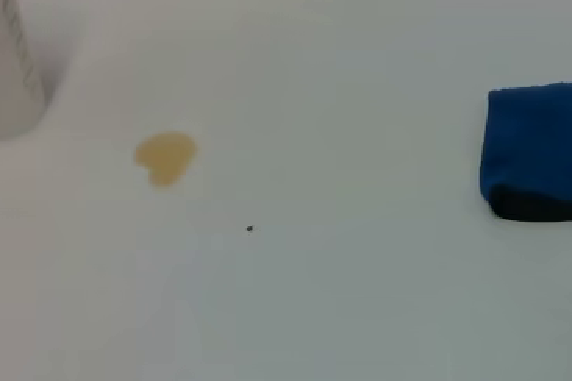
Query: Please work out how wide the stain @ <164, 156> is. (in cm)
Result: 3.8 cm
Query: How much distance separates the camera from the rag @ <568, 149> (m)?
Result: 0.622 m
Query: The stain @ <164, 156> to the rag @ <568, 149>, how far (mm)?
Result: 267 mm
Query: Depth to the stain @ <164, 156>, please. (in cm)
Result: 63.6 cm
